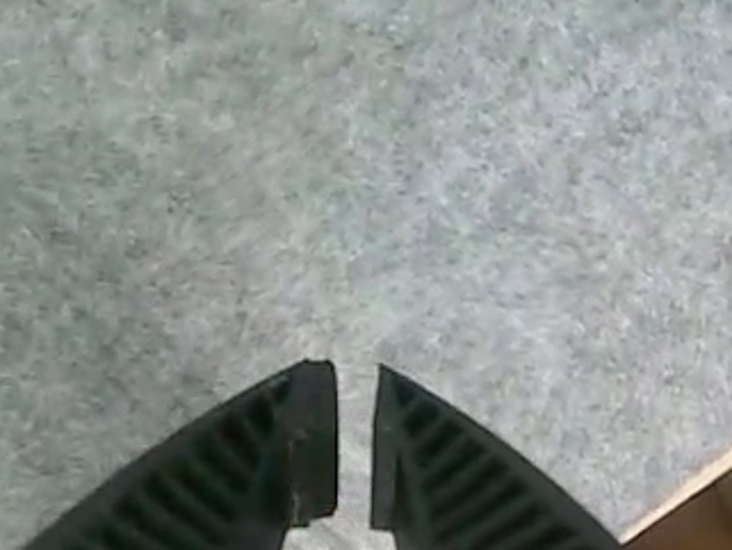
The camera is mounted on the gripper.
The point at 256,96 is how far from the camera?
0.215 m.

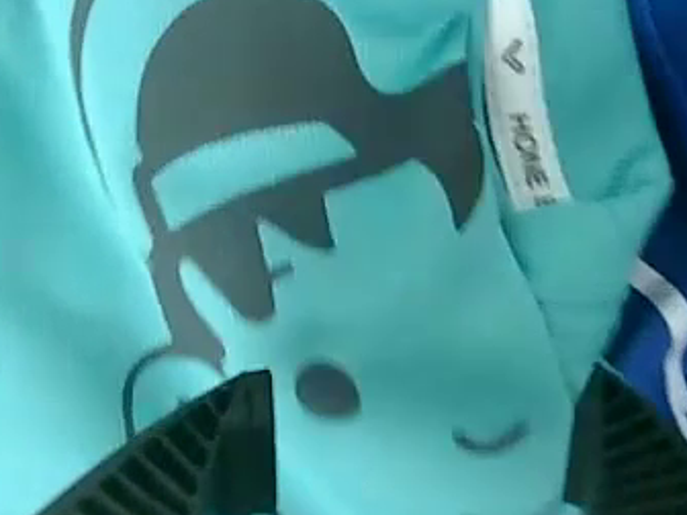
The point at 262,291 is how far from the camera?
0.145 m.

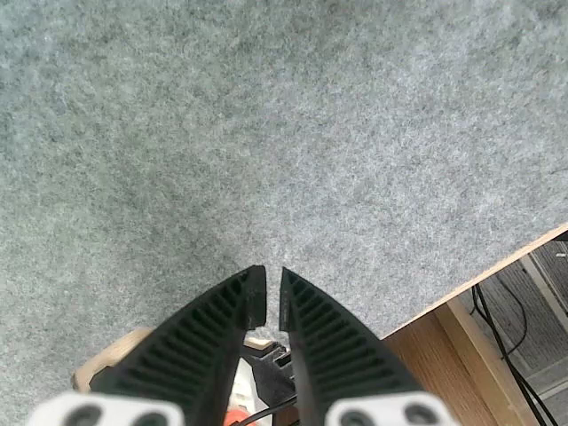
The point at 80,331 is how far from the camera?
0.241 m.

